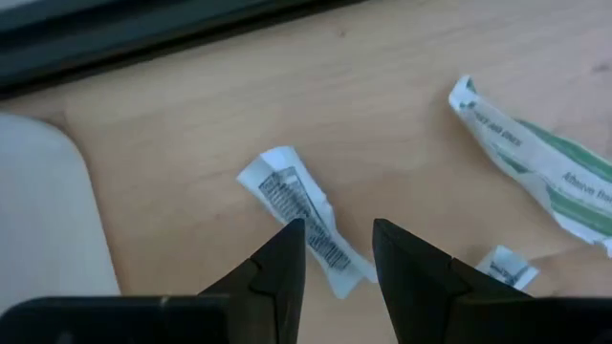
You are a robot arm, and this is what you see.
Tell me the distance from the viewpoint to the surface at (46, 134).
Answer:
Approximately 4.3 inches
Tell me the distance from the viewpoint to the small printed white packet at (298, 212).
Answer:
Approximately 4.5 inches
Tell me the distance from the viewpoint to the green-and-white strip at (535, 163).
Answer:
Approximately 4.4 inches
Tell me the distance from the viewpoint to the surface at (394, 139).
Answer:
Approximately 4.6 inches
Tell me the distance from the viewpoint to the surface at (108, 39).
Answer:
Approximately 4.0 inches
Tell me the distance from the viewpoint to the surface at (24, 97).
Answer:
Approximately 4.6 inches
